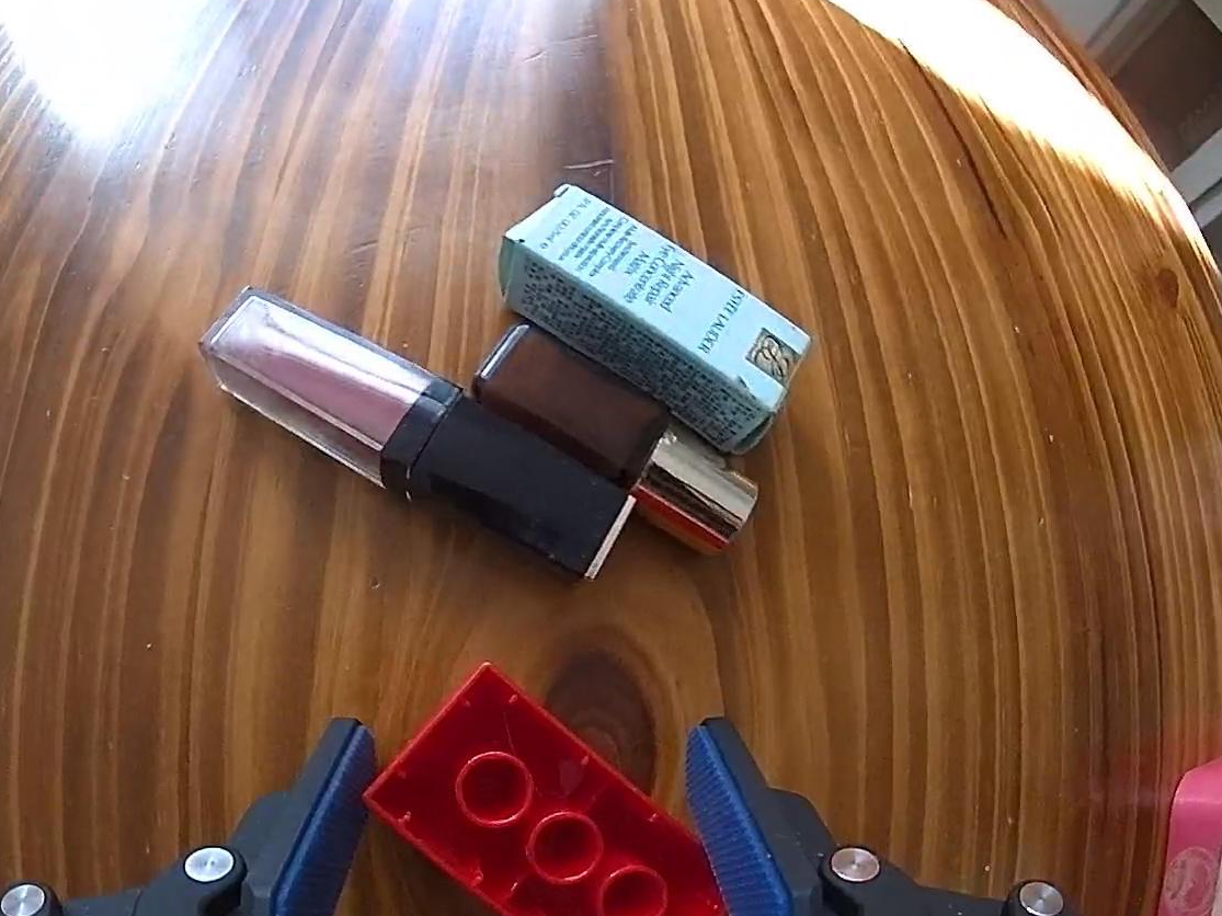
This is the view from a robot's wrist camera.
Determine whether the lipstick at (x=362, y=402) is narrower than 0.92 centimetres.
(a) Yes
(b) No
b

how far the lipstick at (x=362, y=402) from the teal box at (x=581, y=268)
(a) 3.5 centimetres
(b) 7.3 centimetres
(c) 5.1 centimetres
c

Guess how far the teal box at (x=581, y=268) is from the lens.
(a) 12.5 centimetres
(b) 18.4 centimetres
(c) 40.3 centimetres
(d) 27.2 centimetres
a

